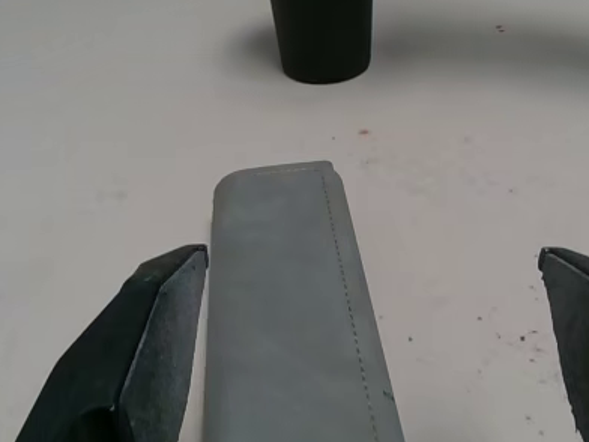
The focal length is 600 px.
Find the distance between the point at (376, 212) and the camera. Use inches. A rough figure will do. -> Somewhere near 11 inches.
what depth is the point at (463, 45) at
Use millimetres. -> Somewhere near 394 millimetres.
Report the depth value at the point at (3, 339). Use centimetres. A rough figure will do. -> About 24 centimetres from the camera.
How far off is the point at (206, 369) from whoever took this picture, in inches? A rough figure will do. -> Approximately 7 inches.
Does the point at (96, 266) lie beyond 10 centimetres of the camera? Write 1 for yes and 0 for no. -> 1
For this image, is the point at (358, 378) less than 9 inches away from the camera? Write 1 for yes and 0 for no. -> 1
